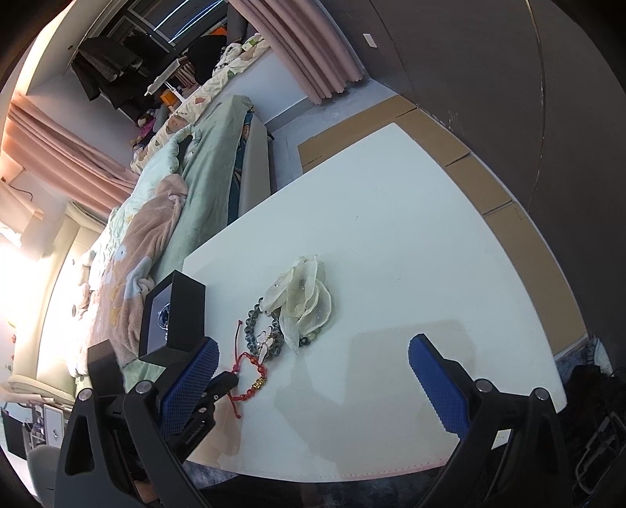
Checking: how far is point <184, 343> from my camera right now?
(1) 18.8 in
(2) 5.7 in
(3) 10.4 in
(3)
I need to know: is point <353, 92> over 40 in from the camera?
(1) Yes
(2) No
(1)
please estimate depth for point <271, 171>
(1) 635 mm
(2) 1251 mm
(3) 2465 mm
(2)
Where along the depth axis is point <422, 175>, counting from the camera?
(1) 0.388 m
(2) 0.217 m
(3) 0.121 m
(2)
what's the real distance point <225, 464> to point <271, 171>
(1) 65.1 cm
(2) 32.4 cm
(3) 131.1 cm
(3)
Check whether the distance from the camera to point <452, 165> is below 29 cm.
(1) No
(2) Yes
(1)
